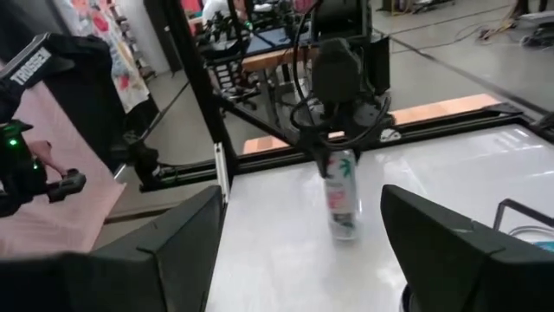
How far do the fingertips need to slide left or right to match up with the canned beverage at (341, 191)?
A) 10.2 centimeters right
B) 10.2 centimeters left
A
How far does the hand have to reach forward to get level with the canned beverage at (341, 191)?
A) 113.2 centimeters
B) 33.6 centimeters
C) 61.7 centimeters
B
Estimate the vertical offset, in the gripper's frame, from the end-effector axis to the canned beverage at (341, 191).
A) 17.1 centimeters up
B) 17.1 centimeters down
B
